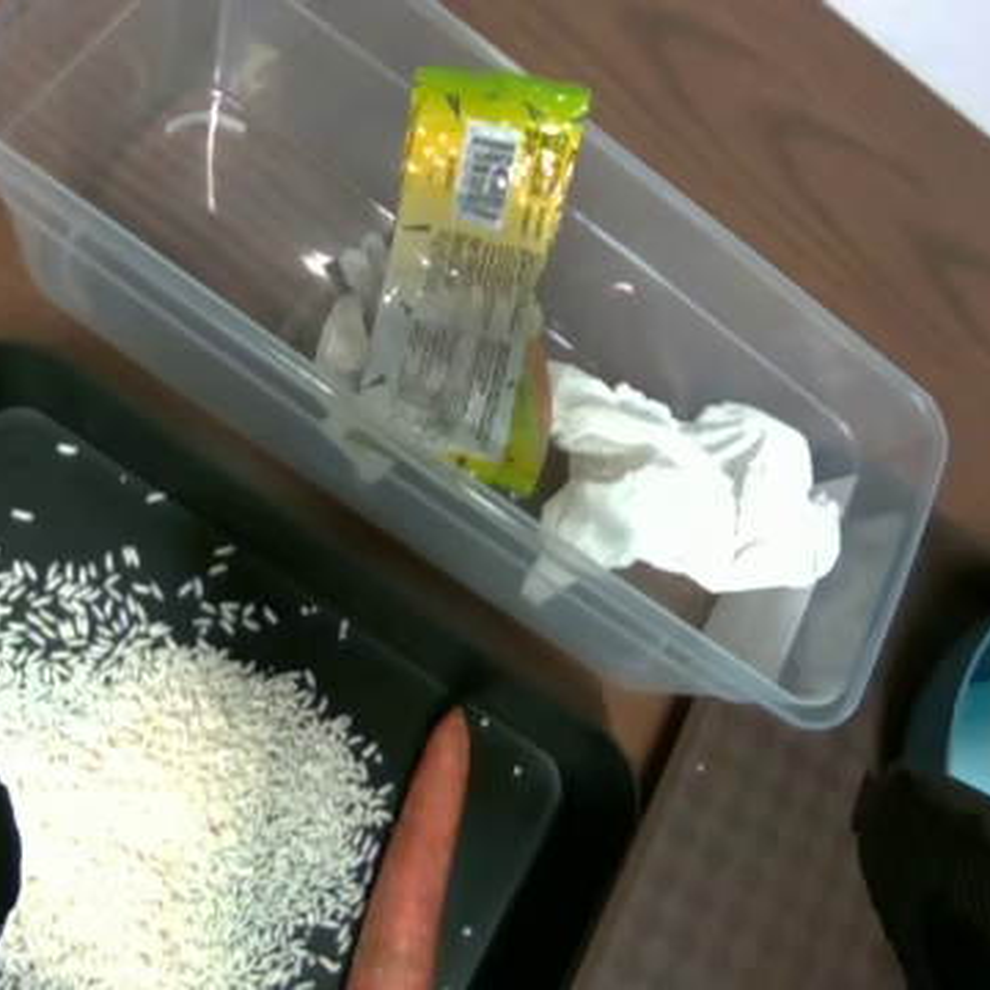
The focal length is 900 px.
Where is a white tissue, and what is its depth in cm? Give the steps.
Pixel: (686, 496)
Edges: (571, 463), (836, 523)
Apparent span = √((836 − 571)² + (523 − 463)²) = 272 px
Physical span ≈ 9.8 cm
Distance = focal length × physical span ÷ apparent span = 900 × 9.8 ÷ 272 = 32.4 cm
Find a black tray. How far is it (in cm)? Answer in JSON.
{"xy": [1, 397], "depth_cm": 29.7}
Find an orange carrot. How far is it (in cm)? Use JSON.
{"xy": [400, 944], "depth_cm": 28.5}
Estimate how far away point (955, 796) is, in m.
0.08
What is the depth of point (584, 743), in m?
0.32
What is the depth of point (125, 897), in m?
0.28
